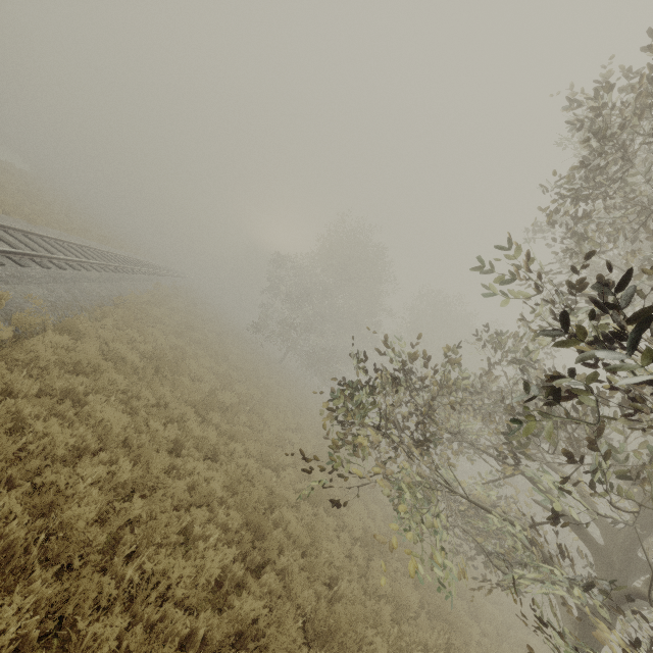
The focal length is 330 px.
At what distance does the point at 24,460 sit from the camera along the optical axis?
4.52 meters

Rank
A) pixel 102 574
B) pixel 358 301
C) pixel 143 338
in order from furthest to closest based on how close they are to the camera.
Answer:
pixel 358 301 > pixel 143 338 > pixel 102 574

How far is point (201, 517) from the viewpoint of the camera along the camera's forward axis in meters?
5.89

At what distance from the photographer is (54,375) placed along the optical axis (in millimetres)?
6324

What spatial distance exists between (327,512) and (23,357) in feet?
28.7

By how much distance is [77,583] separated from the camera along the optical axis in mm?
3402

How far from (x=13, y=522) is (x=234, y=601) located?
310 centimetres

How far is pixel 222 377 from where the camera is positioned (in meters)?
14.8

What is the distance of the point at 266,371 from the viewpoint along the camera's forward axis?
82.4 ft

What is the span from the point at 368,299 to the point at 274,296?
1045 cm

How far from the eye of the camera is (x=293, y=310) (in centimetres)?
3097

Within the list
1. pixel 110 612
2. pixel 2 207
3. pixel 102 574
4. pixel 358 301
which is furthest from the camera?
pixel 358 301

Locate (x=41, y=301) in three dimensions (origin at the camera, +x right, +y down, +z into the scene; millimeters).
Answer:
(-7301, -640, 8359)

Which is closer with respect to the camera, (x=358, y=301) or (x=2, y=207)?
(x=2, y=207)

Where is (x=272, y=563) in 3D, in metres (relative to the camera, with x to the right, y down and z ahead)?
(-1.02, 4.53, 6.23)

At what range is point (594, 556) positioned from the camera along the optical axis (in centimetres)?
678

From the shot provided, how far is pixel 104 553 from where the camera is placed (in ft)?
14.6

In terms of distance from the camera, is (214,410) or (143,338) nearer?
(214,410)

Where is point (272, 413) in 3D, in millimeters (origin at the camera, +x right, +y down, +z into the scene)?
(-2458, 4004, 14984)

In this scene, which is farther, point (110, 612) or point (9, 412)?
point (9, 412)

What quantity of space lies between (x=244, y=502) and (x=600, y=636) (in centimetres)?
602
